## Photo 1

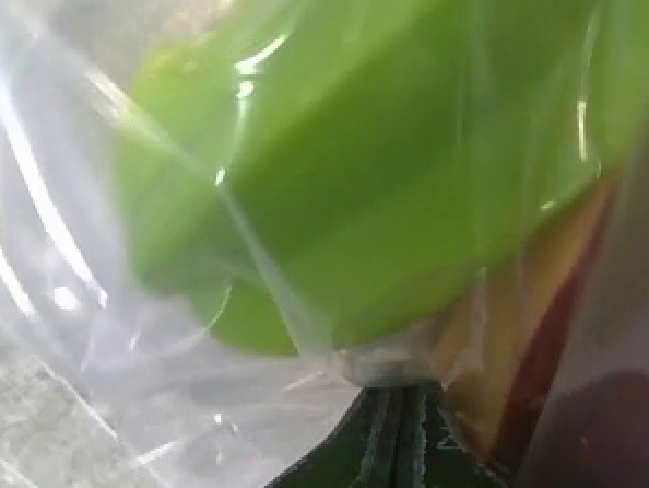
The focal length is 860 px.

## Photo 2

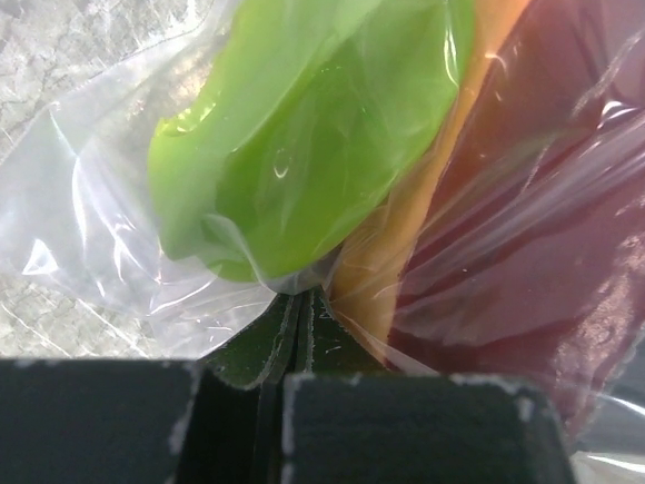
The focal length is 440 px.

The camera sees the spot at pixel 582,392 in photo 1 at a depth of 171 mm.
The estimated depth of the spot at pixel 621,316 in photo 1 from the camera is 165 mm.
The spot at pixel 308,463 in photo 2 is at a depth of 29 mm.
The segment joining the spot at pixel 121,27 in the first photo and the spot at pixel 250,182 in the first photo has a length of 51 mm.
